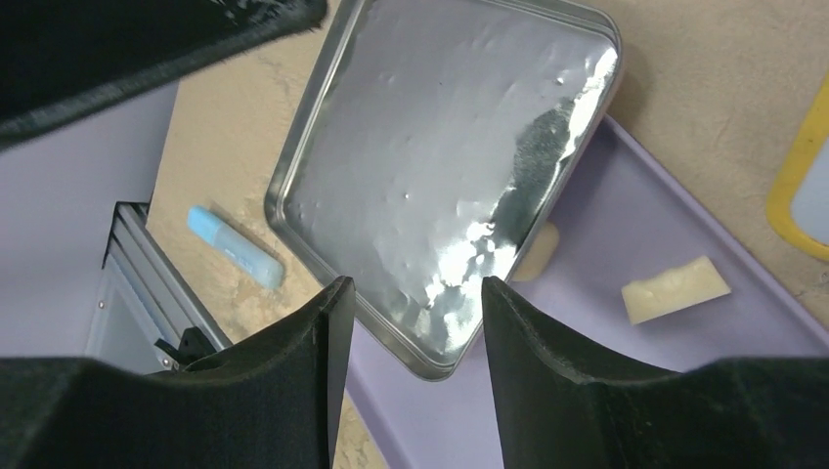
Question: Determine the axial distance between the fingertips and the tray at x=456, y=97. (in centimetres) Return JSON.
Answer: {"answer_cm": 11.0}

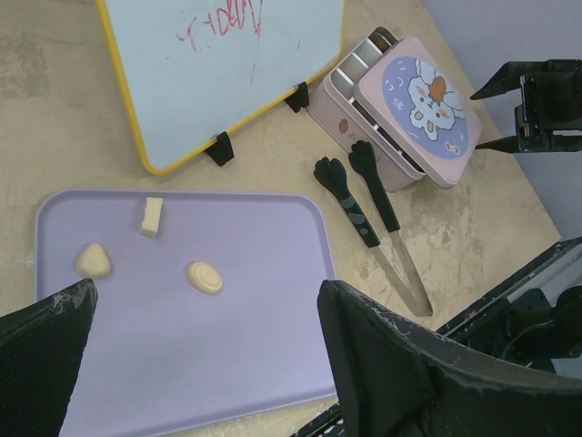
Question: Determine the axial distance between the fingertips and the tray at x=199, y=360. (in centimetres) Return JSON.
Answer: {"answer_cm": 7.0}

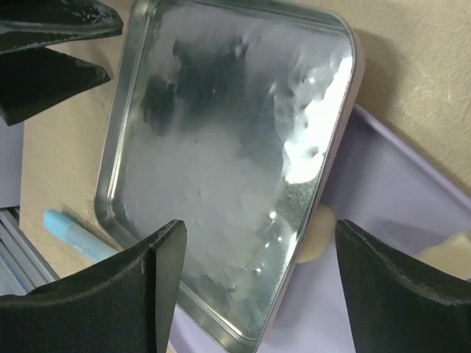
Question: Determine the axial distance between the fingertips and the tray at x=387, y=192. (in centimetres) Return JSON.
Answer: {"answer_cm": 1.7}

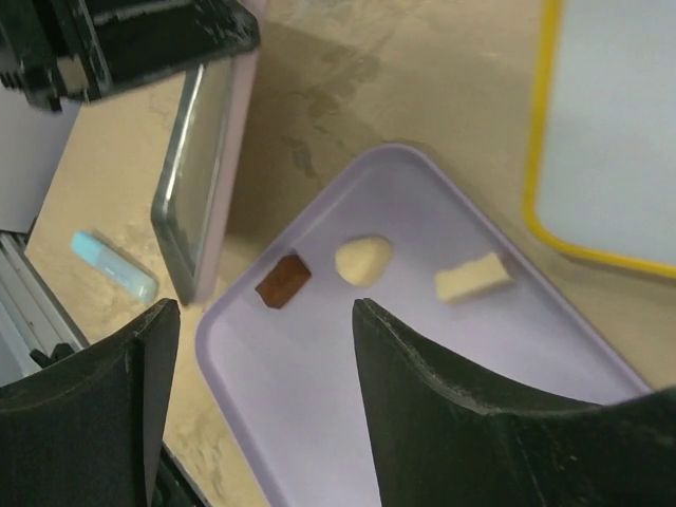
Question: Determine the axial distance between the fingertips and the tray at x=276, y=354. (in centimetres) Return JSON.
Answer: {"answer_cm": 6.8}

